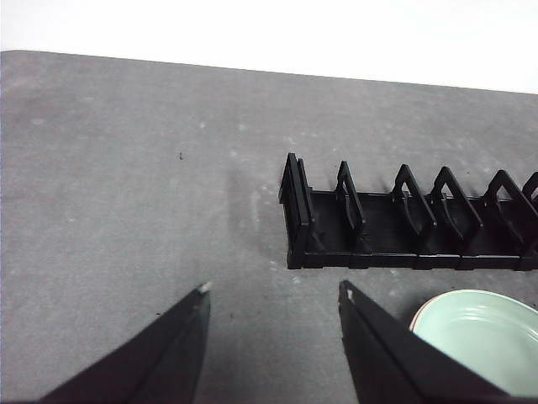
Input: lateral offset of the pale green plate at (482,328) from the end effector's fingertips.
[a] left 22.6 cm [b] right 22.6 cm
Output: b
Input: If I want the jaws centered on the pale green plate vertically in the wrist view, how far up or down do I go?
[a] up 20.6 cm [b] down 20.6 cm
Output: b
